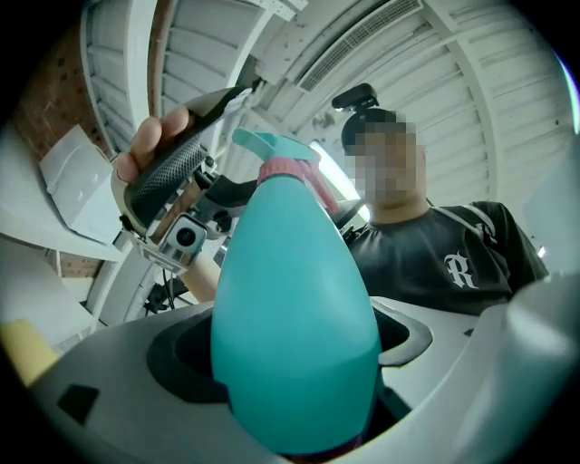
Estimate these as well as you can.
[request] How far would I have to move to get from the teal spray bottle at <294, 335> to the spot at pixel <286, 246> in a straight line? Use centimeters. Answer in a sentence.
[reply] distance from the teal spray bottle at <294, 335> to the spot at pixel <286, 246> is roughly 4.2 centimeters
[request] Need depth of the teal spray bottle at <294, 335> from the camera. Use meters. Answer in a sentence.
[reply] From the lens, the teal spray bottle at <294, 335> is about 0.051 meters away.
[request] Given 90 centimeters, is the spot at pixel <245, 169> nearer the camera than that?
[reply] no
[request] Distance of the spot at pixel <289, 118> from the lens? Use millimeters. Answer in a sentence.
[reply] From where the picture was taken, the spot at pixel <289, 118> is about 1353 millimeters away.
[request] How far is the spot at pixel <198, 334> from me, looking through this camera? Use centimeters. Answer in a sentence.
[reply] The spot at pixel <198, 334> appears at a camera distance of 5.8 centimeters.
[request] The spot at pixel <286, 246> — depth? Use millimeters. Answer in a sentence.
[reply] The spot at pixel <286, 246> lies at roughly 70 millimeters from the camera.
